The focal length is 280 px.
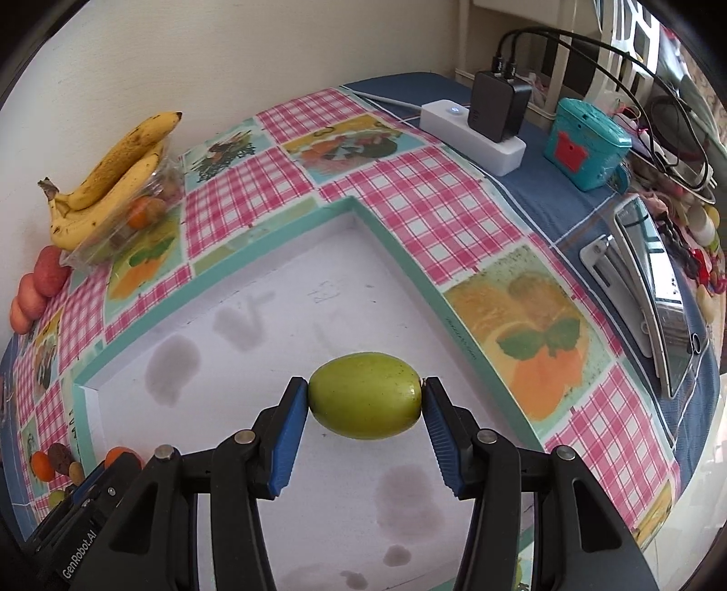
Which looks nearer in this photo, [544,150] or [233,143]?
[544,150]

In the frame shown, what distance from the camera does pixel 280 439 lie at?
75mm

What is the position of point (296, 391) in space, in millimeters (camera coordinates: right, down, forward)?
(-25, 30, 102)

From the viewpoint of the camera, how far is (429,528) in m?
0.114

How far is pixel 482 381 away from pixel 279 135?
0.330 m

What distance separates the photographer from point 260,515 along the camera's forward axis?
0.402 ft

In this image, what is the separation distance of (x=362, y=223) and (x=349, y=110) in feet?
0.726

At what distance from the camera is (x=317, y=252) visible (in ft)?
0.620

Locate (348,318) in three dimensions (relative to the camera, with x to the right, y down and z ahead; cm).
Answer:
(-0.8, 0.3, 16.8)

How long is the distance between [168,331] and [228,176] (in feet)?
0.589

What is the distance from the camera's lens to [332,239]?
0.190 m

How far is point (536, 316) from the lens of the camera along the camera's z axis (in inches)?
6.29

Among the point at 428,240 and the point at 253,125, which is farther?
the point at 253,125

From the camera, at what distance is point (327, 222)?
0.588 feet

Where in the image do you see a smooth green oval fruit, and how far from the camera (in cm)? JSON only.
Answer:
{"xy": [365, 394], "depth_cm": 10.6}

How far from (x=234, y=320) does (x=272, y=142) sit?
0.226 metres

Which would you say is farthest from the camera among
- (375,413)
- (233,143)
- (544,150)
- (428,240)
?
(233,143)

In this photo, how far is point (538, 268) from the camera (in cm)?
17.3
